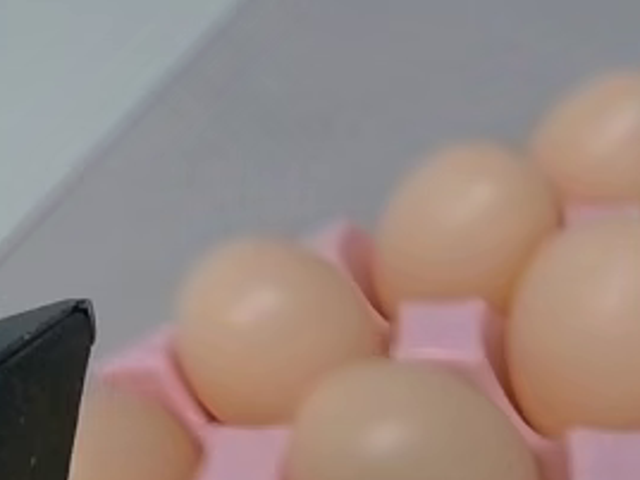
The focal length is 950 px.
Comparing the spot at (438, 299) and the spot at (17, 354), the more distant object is the spot at (438, 299).
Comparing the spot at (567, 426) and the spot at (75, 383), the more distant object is the spot at (567, 426).
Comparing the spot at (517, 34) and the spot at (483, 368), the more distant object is the spot at (517, 34).
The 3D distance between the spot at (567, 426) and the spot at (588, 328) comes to 1.8 cm.
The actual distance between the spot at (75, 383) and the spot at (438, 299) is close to 11.1 cm.
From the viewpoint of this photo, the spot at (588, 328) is 16.6 cm away.
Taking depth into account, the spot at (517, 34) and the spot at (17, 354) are 30.1 cm apart.
